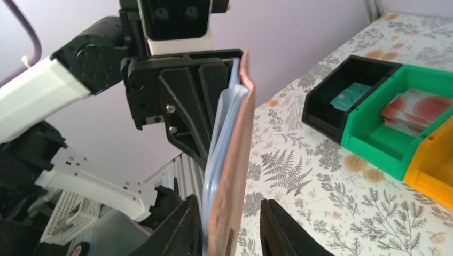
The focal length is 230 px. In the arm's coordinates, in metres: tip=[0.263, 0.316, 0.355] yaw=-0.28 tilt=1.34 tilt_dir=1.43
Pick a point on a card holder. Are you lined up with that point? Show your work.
Card holder: at (235, 160)
Spot straight below the gripper: (232, 211)
Gap right in the image ~ 0.013 m
Gap up in the image ~ 0.010 m
Image right, in the arm's axes = (cos(yaw), sin(yaw)) = (cos(-0.28), sin(-0.28)) = (0.961, -0.276)
Image up, in the arm's axes = (-sin(yaw), cos(yaw)) = (0.276, 0.961)
Move = gap right * image right + gap up * image up = 0.013 * (0.961, -0.276) + 0.010 * (0.276, 0.961) = (0.015, 0.006) m
Target = tip + move = (0.263, 0.316) + (0.015, 0.006) = (0.278, 0.322) m
Distance to move = sqrt(0.015**2 + 0.006**2) = 0.016 m
Lined up (within 0.02 m)? 0.016 < 0.02, so yes
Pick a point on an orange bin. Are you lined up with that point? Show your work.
Orange bin: at (435, 160)
Spot straight below the gripper: (232, 211)
Gap right in the image ~ 0.164 m
Gap up in the image ~ 0.178 m
Image right, in the arm's axes = (cos(yaw), sin(yaw)) = (cos(-0.28), sin(-0.28)) = (0.961, -0.276)
Image up, in the arm's axes = (-sin(yaw), cos(yaw)) = (0.276, 0.961)
Move = gap right * image right + gap up * image up = 0.164 * (0.961, -0.276) + 0.178 * (0.276, 0.961) = (0.207, 0.126) m
Target = tip + move = (0.263, 0.316) + (0.207, 0.126) = (0.470, 0.442) m
Distance to move = sqrt(0.207**2 + 0.126**2) = 0.242 m
Lined up (within 0.02 m)? 0.242 >= 0.02, so no
